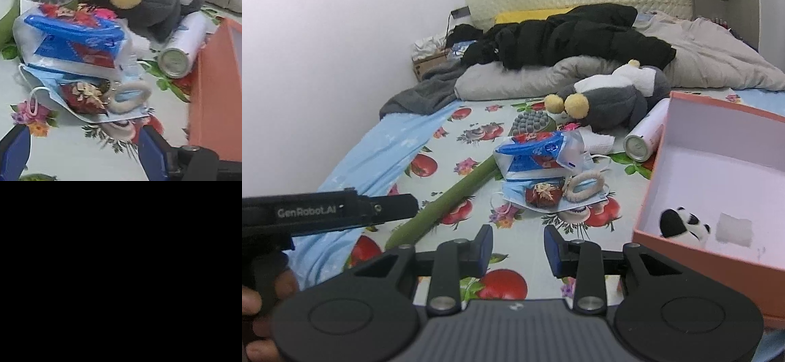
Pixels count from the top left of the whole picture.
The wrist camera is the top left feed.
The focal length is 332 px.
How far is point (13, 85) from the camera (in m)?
0.420
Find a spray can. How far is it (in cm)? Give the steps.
Location: (182, 47)
Endpoints: (172, 35), (197, 53)
Span in pixels = √((197 − 172)² + (53 − 35)²) = 31 px
Real span ≈ 5.4 cm
Distance from the camera = focal length × real span / span in pixels = 332 × 5.4 / 31 = 57.8 cm
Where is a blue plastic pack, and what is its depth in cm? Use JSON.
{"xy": [72, 38], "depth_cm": 42.7}
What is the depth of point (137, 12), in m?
0.547
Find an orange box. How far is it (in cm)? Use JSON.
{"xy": [217, 96], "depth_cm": 44.4}
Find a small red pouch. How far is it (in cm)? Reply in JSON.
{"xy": [86, 93], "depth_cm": 41.6}
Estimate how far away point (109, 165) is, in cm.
38.5
